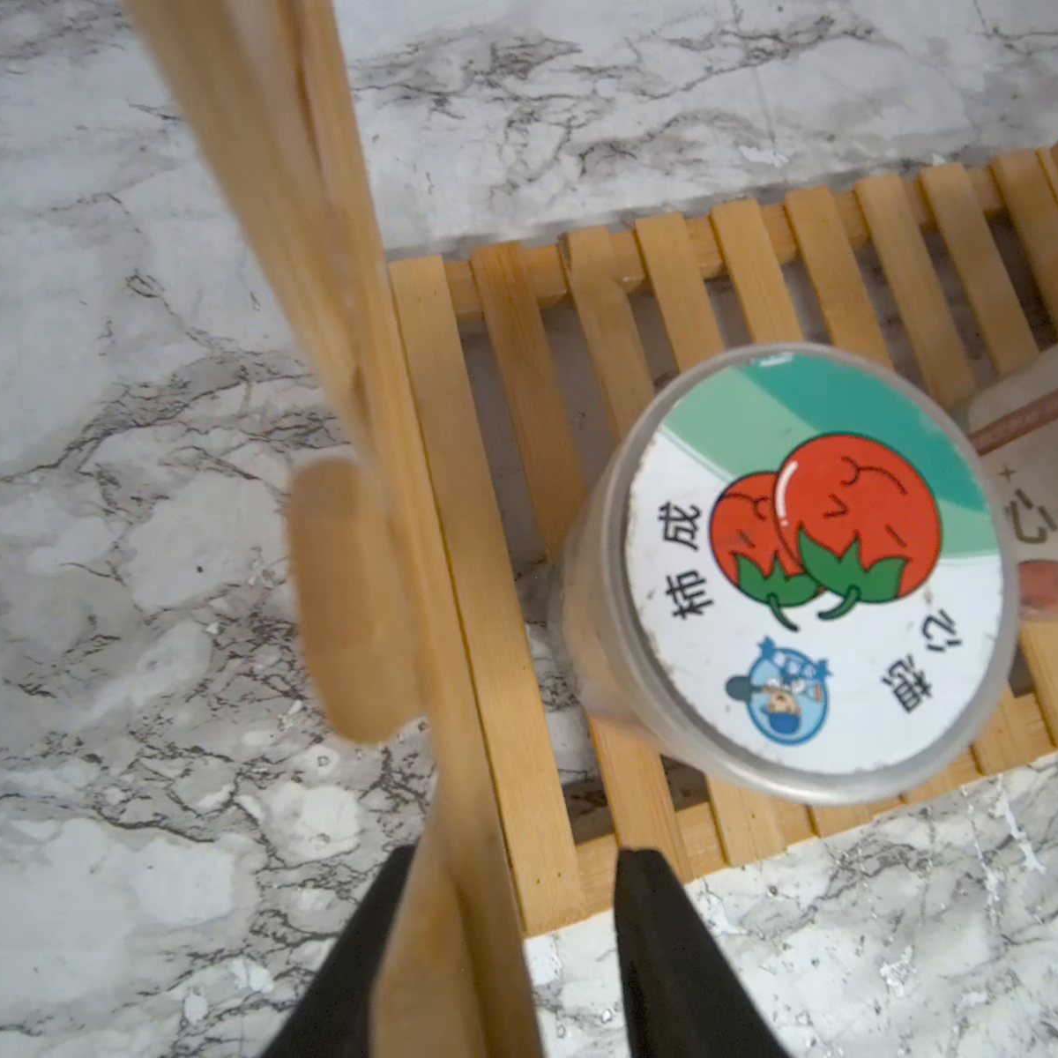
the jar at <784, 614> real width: 3.1 inches
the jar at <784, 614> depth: 4.1 inches
